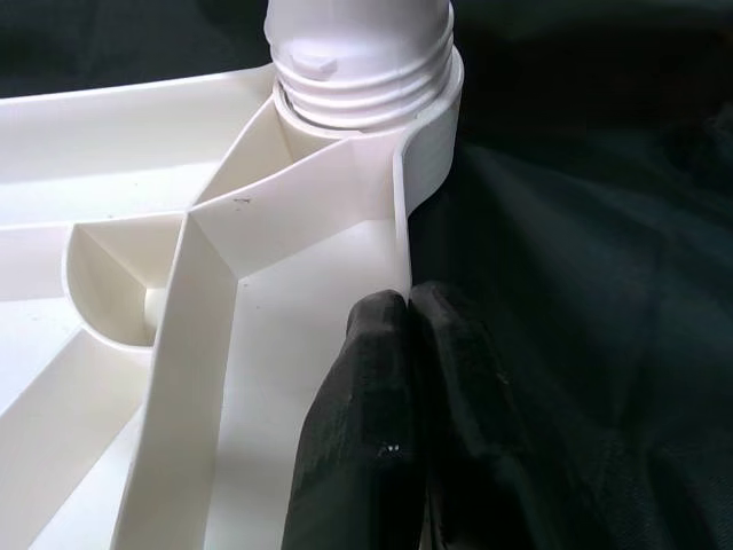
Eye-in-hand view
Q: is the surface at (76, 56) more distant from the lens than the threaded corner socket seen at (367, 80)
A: Yes.
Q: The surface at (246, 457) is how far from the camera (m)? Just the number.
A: 0.13
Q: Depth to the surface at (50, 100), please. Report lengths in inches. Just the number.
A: 7
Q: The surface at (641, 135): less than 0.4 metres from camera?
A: Yes.
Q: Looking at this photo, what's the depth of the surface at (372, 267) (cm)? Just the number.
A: 16
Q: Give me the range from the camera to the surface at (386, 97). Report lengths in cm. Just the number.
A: 13
